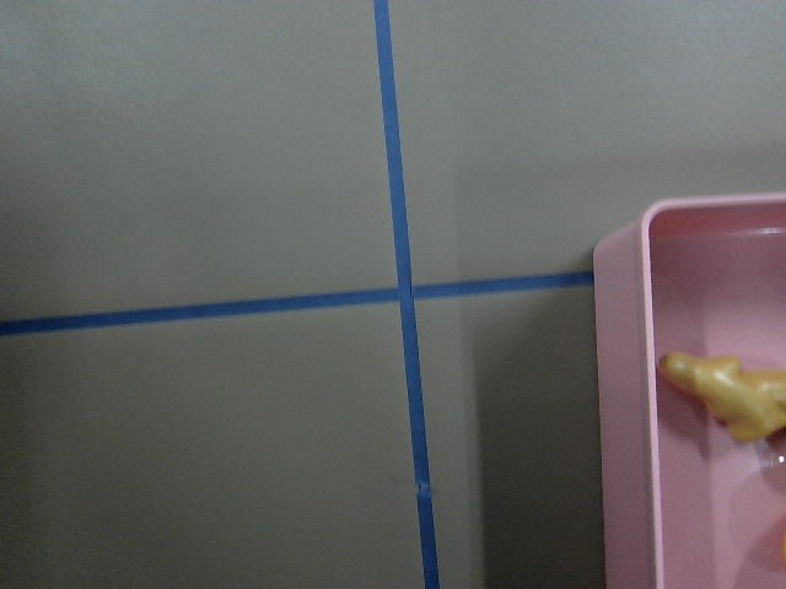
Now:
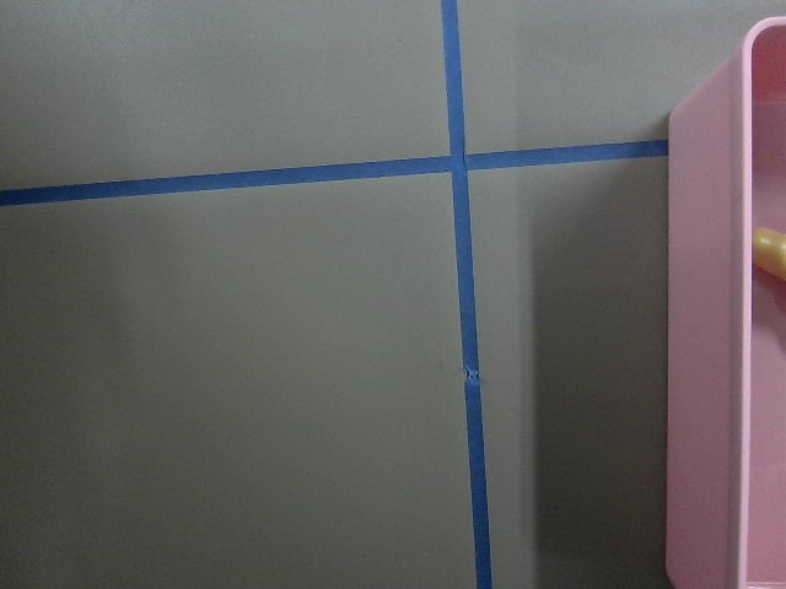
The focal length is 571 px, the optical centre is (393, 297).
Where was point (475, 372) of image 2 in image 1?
[427, 484]
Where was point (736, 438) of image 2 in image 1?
[650, 567]
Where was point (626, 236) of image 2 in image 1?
[559, 357]
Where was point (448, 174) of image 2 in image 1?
[397, 304]
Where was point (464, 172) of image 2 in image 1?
[412, 302]
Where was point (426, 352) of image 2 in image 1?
[381, 468]
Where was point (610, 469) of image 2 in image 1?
[553, 571]
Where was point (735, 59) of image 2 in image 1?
[635, 233]
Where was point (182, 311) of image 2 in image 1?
[150, 433]
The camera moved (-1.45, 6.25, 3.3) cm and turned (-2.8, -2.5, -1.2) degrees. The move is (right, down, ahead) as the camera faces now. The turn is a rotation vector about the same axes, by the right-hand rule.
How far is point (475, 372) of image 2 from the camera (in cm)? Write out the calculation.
Match in image 1: (427, 484)
Lens distortion: small
Corrected for the turn = (427, 484) rotated by (2.8, 2.5, 1.2) degrees = (448, 455)
Shift in y = 455 - 372 = 83 px
Pixels from centre = 455 - 297 = 158 px
Depth = (focal length × move down - pixels from centre × move ahead) / shift = (571 × 6.25 - 158 × 3.3) / 83 = (3568.75 - 521.4) / 83 = 3047.35 / 83 = 36.7 cm
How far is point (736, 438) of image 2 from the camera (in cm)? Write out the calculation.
Match in image 1: (650, 567)
Lens distortion: small
Corrected for the turn = (650, 567) rotated by (2.8, 2.5, 1.2) degrees = (669, 544)
Shift in y = 544 - 438 = 106 px
Pixels from centre = 544 - 297 = 247 px
Depth = (focal length × move down - pixels from centre × move ahead) / shift = (571 × 6.25 - 247 × 3.3) / 106 = (3568.75 - 815.1) / 106 = 2753.65 / 106 = 26.0 cm
